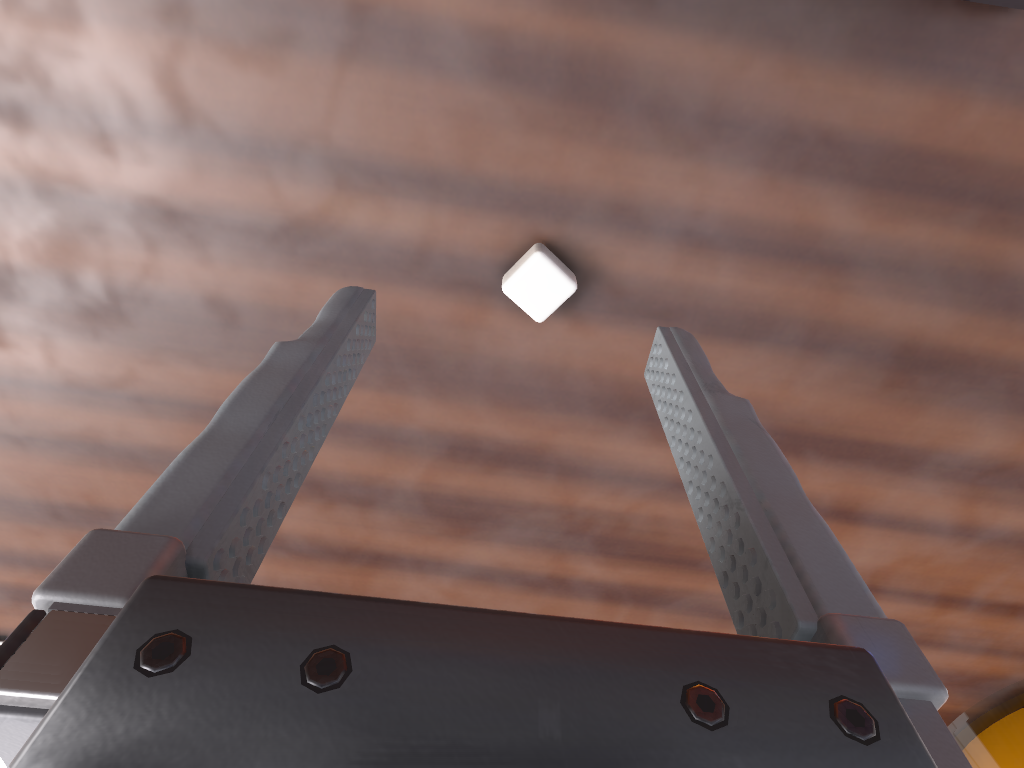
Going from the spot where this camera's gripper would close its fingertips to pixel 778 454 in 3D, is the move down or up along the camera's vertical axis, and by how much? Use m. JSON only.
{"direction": "down", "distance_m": 0.029}

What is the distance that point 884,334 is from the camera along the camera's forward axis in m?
0.257

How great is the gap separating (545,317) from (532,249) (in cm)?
2.9

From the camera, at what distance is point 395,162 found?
8.84 inches

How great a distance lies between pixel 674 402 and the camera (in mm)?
142

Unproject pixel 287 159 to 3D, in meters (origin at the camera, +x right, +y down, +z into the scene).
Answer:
(-0.089, -0.089, 0.225)

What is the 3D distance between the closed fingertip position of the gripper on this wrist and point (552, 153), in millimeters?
94

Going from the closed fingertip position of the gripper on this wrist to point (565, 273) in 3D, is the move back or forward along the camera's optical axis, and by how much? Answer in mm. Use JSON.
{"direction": "forward", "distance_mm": 64}

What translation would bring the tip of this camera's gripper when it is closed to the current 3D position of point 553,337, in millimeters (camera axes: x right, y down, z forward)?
(18, -7, 94)

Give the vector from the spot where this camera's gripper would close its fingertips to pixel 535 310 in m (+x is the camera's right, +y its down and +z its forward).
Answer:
(0.009, -0.016, 0.070)

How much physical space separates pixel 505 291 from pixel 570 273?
2.9 cm

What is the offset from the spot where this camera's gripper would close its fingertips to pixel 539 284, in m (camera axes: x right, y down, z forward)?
(0.010, -0.026, 0.065)

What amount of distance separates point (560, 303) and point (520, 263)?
23 millimetres

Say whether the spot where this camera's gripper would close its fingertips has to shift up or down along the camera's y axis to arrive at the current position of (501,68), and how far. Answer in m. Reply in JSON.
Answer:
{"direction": "up", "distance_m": 0.100}

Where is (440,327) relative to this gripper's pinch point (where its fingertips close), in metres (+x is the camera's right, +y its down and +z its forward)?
(-0.034, -0.011, 0.093)

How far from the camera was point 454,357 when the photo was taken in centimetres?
26.8

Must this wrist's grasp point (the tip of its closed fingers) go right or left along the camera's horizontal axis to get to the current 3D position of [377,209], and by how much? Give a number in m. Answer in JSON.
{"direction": "left", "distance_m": 0.056}

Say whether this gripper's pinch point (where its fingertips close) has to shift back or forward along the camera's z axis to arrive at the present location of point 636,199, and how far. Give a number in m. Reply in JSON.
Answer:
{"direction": "forward", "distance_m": 0.062}

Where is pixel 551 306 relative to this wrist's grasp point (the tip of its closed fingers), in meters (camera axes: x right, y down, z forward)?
(0.016, -0.017, 0.069)

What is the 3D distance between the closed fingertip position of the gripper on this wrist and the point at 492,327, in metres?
0.094
